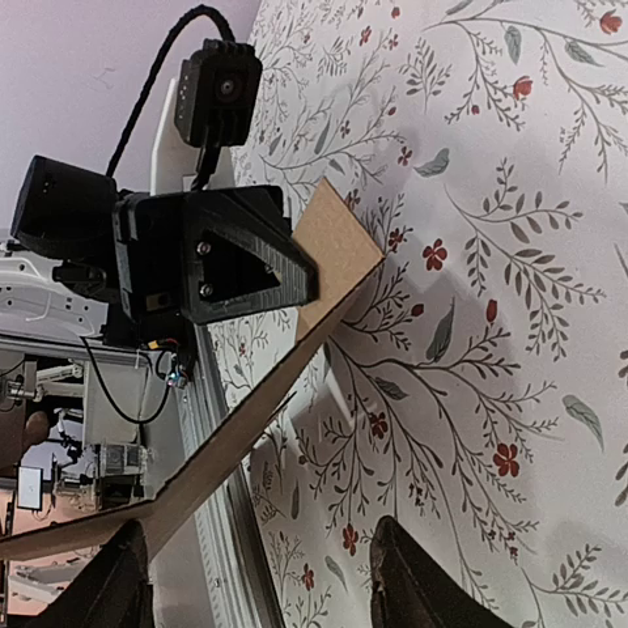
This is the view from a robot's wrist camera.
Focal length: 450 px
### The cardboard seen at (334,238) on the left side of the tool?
No

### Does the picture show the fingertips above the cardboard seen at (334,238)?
No

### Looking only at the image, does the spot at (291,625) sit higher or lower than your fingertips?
Lower

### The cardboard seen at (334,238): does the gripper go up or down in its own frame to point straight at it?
Up

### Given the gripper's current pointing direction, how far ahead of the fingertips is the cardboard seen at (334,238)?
Approx. 9 centimeters

